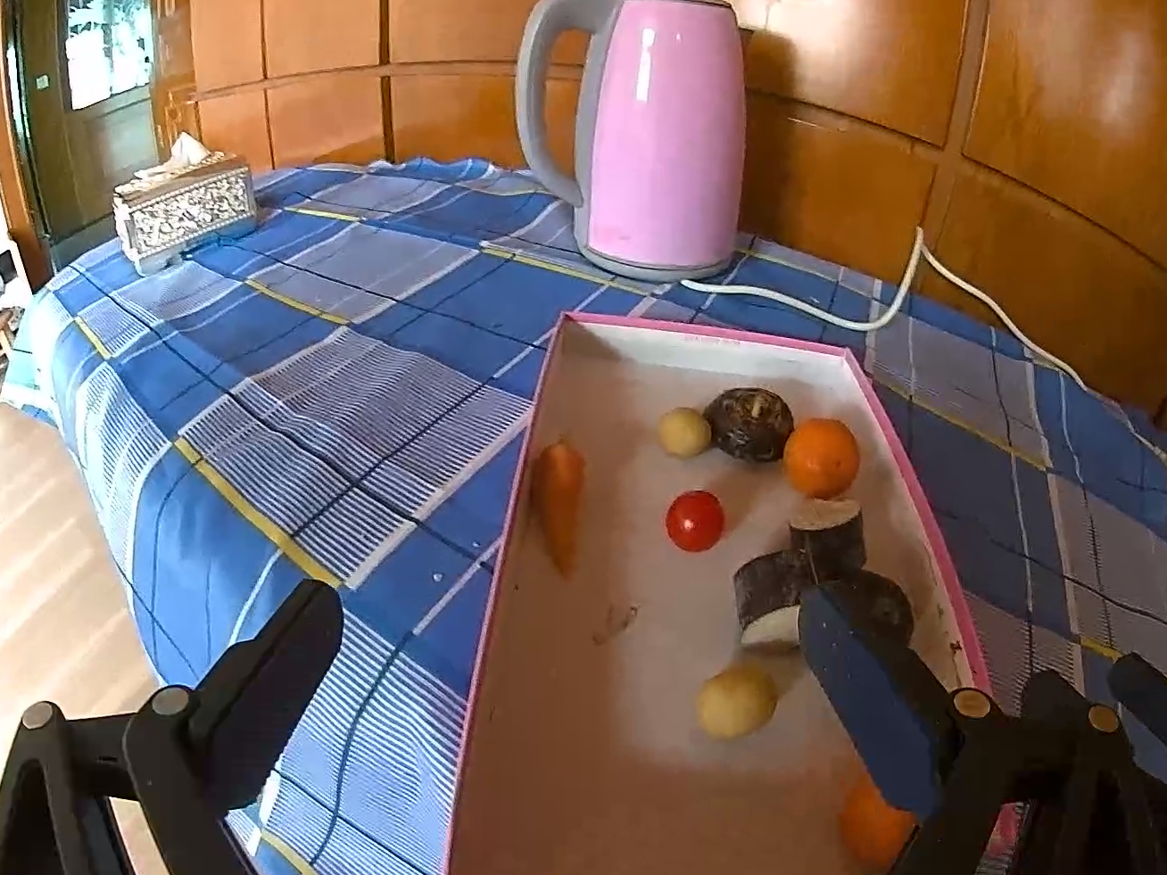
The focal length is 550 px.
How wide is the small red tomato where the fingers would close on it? 2.5 cm
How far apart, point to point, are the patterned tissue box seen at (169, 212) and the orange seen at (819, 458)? 64.9 cm
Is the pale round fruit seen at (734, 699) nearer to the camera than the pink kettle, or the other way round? the pale round fruit
